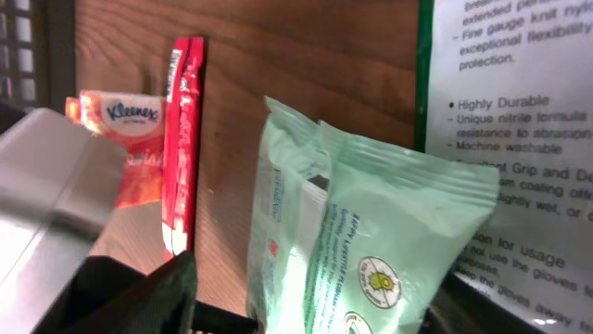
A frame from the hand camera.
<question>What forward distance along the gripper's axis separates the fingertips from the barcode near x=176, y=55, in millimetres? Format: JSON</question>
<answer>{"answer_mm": 124}</answer>
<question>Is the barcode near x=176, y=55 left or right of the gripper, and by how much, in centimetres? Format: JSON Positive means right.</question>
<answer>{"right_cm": -7.3}</answer>
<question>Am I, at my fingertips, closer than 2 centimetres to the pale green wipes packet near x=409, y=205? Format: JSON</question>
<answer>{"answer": false}</answer>
